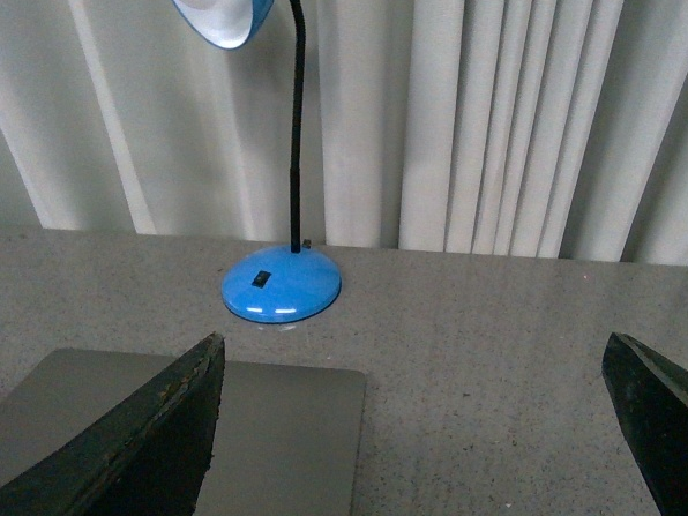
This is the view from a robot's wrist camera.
would 20 inches of forward travel leave the gripper short of the laptop seen at <289, 423>
True or false?
Answer:
False
how far should the hand go to the side and up or down to be in front of the laptop seen at <289, 423>
Answer:
3 inches to the left and 10 inches down should do it.
